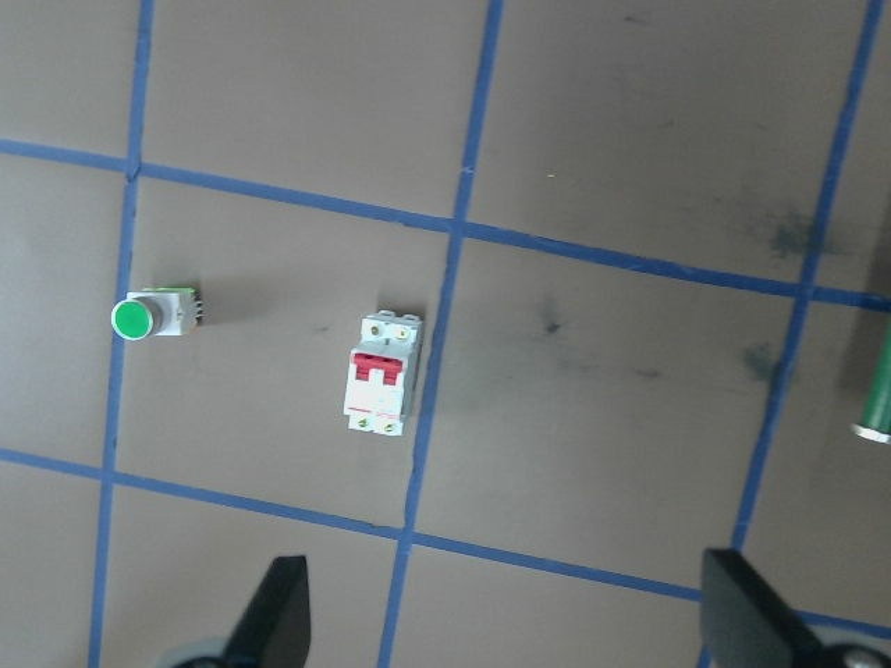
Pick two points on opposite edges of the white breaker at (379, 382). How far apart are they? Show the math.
True size ≈ 8.4 cm
Edges: (371, 431), (392, 311)
Apparent size = √((392 - 371)² + (431 - 311)²) = 122 px
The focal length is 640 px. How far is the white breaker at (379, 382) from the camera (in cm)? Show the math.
Depth = focal length × true size / apparent size = 640 × 8.4 / 122 = 44.1 cm
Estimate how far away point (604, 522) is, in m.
0.482
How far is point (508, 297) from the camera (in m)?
0.460
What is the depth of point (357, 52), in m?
0.441
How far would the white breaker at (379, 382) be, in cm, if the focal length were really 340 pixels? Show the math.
Depth = focal length × true size / apparent size = 340 × 8.4 / 122 = 23.4 cm
